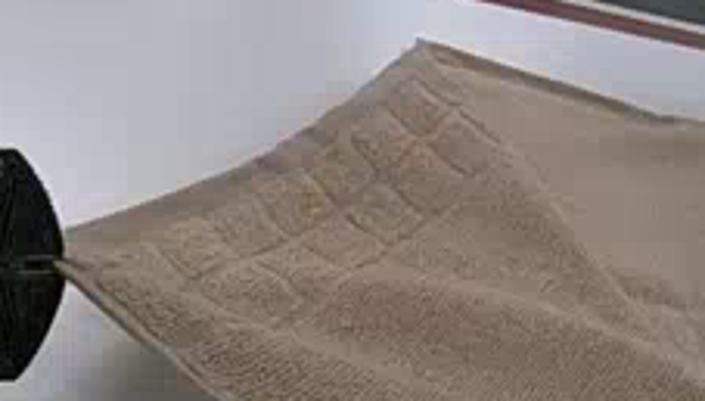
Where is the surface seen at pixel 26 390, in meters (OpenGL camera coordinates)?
(-0.111, -0.064, -0.214)

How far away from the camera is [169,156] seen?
32.8 centimetres

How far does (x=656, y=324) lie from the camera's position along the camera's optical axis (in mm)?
315

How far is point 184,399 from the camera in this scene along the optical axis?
22.8 cm

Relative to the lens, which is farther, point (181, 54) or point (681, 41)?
point (681, 41)

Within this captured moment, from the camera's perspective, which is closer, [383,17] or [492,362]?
[492,362]

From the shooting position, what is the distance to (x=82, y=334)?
237 mm

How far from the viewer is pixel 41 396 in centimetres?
21.4

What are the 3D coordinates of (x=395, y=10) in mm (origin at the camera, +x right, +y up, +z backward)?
(31, 141, -524)

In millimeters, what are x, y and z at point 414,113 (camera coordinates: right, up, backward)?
(34, 48, -388)

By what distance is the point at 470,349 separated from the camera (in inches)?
10.71

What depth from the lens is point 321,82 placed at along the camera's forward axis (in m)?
0.418

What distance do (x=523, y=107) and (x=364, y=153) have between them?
13.2cm

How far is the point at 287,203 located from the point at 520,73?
21.5 cm

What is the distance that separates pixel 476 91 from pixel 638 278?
0.501 feet

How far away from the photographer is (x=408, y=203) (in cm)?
33.6

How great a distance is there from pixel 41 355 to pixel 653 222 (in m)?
0.321

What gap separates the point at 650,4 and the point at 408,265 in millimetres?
3624

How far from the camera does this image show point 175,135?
1.123 feet

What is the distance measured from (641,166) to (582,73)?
12.4 centimetres

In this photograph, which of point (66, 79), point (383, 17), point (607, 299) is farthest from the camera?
point (383, 17)

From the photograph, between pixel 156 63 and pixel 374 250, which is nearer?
pixel 374 250

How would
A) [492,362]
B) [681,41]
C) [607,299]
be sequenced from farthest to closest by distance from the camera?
[681,41], [607,299], [492,362]
